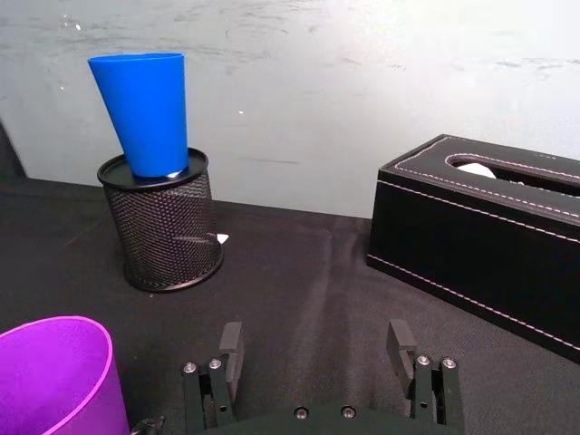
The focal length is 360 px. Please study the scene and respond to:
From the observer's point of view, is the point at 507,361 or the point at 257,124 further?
the point at 257,124

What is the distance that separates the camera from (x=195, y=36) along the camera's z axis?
0.62 m

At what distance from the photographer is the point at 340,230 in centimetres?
38.2

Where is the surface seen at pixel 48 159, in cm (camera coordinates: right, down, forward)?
(-59.4, -14.4, 87.2)

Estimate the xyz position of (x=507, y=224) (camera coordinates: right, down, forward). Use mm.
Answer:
(142, 4, 231)

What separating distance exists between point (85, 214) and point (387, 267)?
34.4 cm

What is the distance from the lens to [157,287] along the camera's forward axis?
295 mm

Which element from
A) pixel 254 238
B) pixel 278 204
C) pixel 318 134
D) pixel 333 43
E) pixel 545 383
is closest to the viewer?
pixel 545 383

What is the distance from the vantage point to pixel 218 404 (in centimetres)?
12.7

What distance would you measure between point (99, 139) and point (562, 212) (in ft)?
2.78

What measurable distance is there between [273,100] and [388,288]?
44.7cm

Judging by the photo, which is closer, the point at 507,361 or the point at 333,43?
the point at 507,361

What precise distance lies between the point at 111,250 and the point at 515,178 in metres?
0.37

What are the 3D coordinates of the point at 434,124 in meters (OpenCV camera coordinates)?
(0.237, -0.153, 0.581)

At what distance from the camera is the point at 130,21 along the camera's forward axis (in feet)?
2.10

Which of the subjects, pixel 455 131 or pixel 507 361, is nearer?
pixel 507 361

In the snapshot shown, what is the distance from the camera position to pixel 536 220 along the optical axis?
0.22 meters

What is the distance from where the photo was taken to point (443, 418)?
0.12 meters

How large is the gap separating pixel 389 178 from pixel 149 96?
0.18 metres

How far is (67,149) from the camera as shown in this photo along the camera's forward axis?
837 mm

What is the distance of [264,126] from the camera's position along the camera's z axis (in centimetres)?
66.8

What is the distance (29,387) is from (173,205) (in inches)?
5.39

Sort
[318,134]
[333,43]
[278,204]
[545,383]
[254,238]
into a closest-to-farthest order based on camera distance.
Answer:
[545,383] → [254,238] → [333,43] → [318,134] → [278,204]
